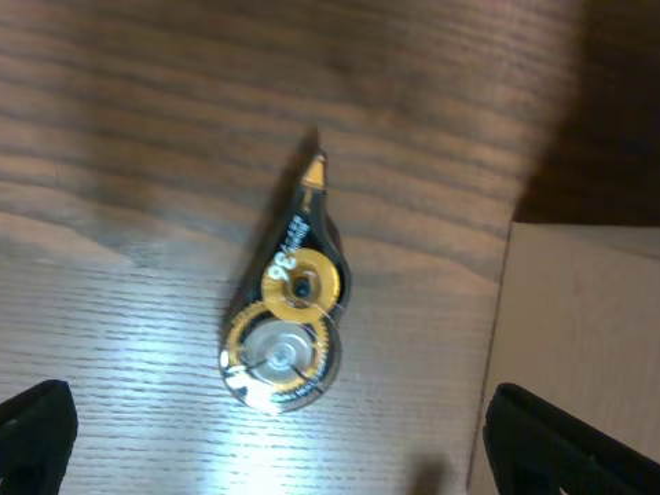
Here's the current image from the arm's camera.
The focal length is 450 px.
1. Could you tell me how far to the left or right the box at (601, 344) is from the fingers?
right 10.5 cm
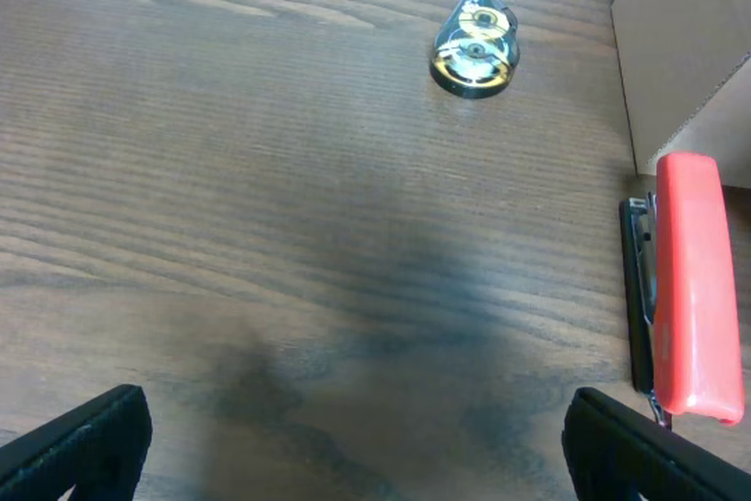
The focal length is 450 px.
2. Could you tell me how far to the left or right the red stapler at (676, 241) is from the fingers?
right 11.9 cm
